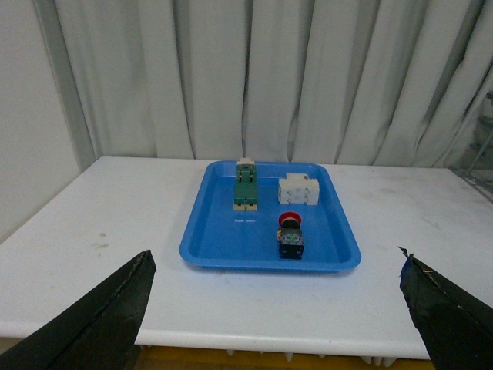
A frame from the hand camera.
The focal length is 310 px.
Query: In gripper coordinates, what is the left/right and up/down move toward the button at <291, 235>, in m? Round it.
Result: 0.06 m right, then 0.22 m down.
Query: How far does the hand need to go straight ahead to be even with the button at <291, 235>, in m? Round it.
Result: 0.29 m.
